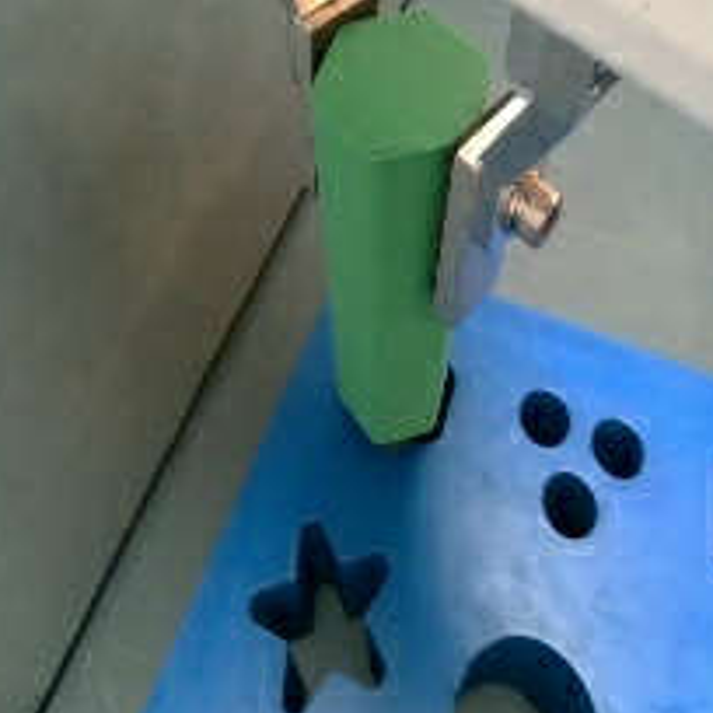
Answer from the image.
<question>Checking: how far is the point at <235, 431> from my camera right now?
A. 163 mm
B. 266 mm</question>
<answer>B. 266 mm</answer>
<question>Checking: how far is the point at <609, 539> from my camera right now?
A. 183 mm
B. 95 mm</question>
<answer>A. 183 mm</answer>
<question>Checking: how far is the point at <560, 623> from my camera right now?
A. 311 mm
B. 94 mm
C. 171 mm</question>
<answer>C. 171 mm</answer>
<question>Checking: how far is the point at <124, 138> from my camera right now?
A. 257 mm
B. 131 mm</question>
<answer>A. 257 mm</answer>
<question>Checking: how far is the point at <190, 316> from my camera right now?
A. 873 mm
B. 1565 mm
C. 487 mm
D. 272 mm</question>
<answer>D. 272 mm</answer>
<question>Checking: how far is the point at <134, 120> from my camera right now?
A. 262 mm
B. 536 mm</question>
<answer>A. 262 mm</answer>
